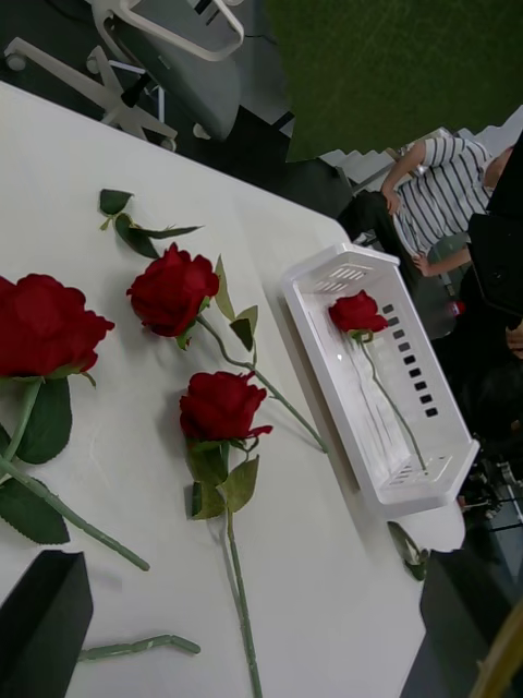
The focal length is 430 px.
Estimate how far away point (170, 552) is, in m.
0.339
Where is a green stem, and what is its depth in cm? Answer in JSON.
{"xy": [277, 394], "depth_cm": 51.8}
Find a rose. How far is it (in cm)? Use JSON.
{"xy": [222, 406], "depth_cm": 36.9}
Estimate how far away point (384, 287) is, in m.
0.783
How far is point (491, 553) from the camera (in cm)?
291.6
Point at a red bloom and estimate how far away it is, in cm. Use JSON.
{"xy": [37, 323], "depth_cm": 25.7}
